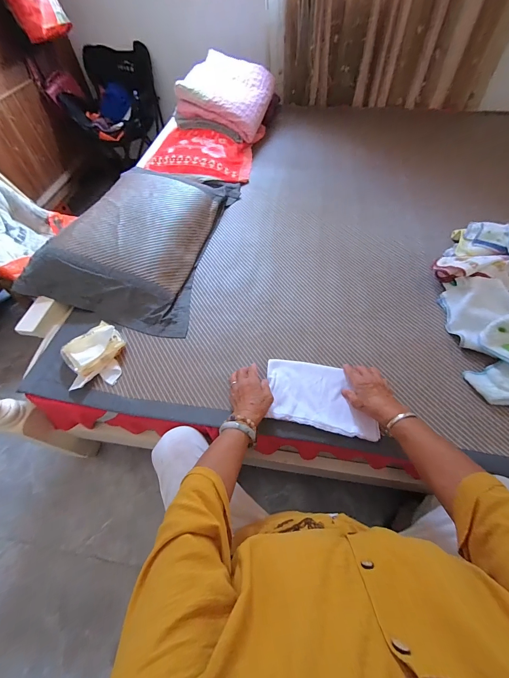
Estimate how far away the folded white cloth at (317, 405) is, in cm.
61.8
